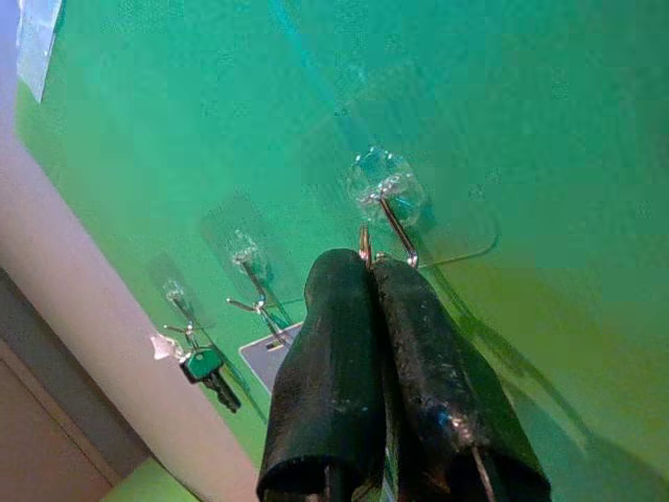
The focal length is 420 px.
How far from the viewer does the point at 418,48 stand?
0.319 ft

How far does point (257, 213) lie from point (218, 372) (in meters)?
0.161

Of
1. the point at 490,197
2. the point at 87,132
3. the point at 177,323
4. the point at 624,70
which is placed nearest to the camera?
the point at 624,70

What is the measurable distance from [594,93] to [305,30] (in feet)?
0.237

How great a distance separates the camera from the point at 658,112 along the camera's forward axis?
0.078 metres

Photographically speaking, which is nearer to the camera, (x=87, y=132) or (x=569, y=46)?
(x=569, y=46)

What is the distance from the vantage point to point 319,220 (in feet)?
0.492

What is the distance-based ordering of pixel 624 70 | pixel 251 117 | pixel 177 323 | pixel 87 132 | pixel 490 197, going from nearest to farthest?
pixel 624 70
pixel 490 197
pixel 251 117
pixel 87 132
pixel 177 323

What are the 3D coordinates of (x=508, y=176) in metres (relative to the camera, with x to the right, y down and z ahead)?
(0.041, -0.016, 0.100)

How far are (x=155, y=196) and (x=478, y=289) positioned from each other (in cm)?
17.8

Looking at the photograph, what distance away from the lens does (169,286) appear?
286mm

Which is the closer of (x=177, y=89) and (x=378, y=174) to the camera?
(x=378, y=174)

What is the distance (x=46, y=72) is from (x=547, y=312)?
267mm

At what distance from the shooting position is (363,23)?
4.02 inches

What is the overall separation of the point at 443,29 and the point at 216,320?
0.220 m

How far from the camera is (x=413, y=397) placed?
6.0 cm

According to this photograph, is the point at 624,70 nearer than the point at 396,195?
Yes

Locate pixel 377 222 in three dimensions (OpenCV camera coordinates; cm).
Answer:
(1.3, -0.7, 13.1)

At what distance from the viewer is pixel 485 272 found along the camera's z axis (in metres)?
0.117

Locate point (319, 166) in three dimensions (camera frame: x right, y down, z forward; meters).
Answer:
(-0.005, -0.025, 0.136)

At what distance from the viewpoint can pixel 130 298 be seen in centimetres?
36.5

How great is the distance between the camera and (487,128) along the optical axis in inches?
3.84

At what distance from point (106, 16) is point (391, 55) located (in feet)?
0.432
